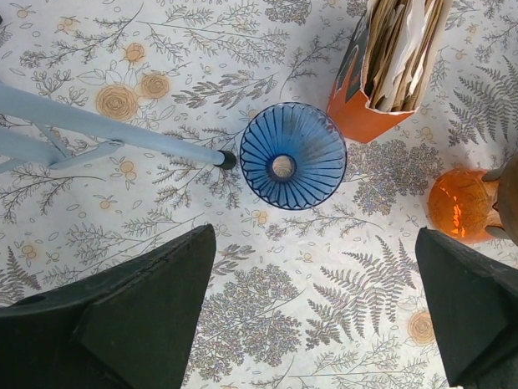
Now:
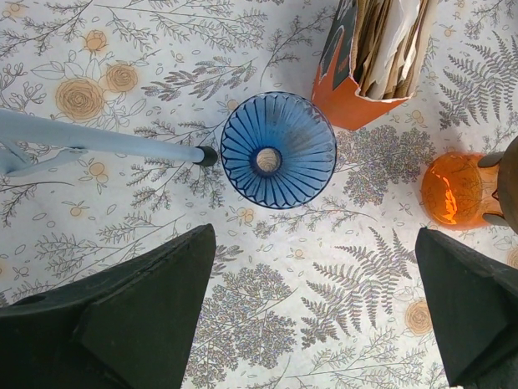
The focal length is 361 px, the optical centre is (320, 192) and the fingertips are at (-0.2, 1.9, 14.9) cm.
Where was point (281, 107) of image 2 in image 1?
[298, 117]
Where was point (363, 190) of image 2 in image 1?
[371, 200]
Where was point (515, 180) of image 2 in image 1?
[514, 192]
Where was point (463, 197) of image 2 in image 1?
[469, 212]
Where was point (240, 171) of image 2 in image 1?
[257, 173]
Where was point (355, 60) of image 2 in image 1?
[366, 75]
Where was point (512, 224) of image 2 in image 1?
[511, 235]
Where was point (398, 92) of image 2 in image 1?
[406, 106]
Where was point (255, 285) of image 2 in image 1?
[264, 284]
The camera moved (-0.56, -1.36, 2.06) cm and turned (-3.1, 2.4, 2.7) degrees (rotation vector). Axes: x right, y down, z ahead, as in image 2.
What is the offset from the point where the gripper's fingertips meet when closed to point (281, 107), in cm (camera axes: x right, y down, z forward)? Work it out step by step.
Match in image 1: (298, 117)
Lens distortion: small
Without the rotation = (298, 117) rotated by (3.1, -2.4, -2.7) degrees = (278, 98)
Parallax in y = 98 − 107 = -9 px, too small to triangulate
Estimated depth ≈ 30.8 cm
Right of the camera = (x − centre x) × depth ÷ focal length = (281 − 320) × 30.8 ÷ 361 = -3.3 cm
Down from the camera = (y − centre y) × depth ÷ focal length = (107 − 192) × 30.8 ÷ 361 = -7.3 cm
From the fingertips = (right, down, depth) − fingertips = (-3.3, -7.3, 30.8) − (-0.2, 1.9, 14.9) = (-3.1, -9.2, 15.9) cm
Between the fingers? no
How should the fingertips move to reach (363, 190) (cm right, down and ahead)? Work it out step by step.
Match in image 1: (371, 200)
Lens distortion: small
Without the rotation = (371, 200) rotated by (3.1, -2.4, -2.7) degrees = (356, 178)
Parallax in y = 178 − 190 = -12 px
Pixels from centre = 178 − 192 = -14 px
Depth = (focal length × move down − pixels from centre × move ahead) ÷ parallax = (361 × (-1.36) − (-14) × 2.06) ÷ (-12) = (-490.96 − (-28.84)) ÷ (-12) = -462.12 ÷ (-12) = 38.5 cm
Right of the camera = (x − centre x) × depth ÷ focal length = (363 − 320) × 38.5 ÷ 361 = 4.6 cm
Down from the camera = (y − centre y) × depth ÷ focal length = (190 − 192) × 38.5 ÷ 361 = -0.2 cm
From the fingertips = (right, down, depth) − fingertips = (4.6, -0.2, 38.5) − (-0.2, 1.9, 14.9) = (4.8, -2.1, 23.6) cm
Between the fingers? no
